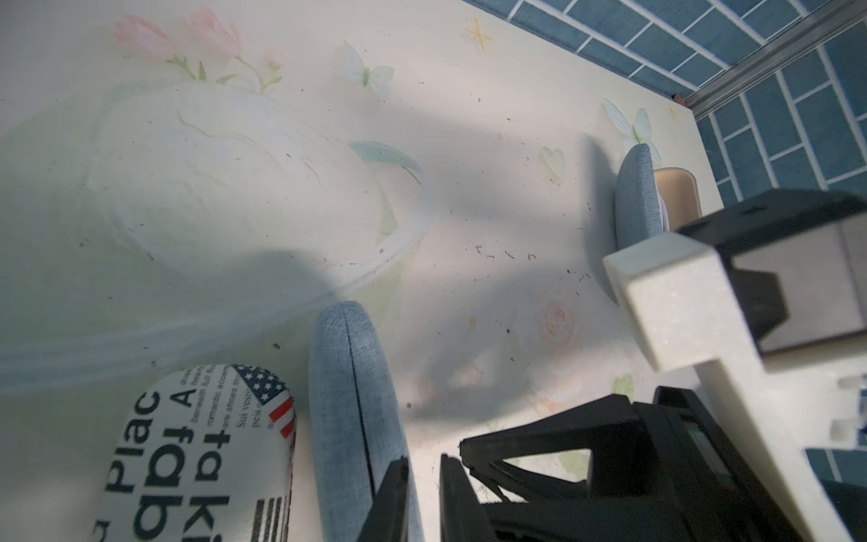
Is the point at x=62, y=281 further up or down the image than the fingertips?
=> up
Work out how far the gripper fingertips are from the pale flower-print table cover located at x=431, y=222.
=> around 15.8 centimeters
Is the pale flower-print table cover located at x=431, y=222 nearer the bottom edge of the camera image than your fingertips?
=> no
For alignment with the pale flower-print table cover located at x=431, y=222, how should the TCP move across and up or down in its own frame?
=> right: 0.5 centimeters, up: 2.7 centimeters
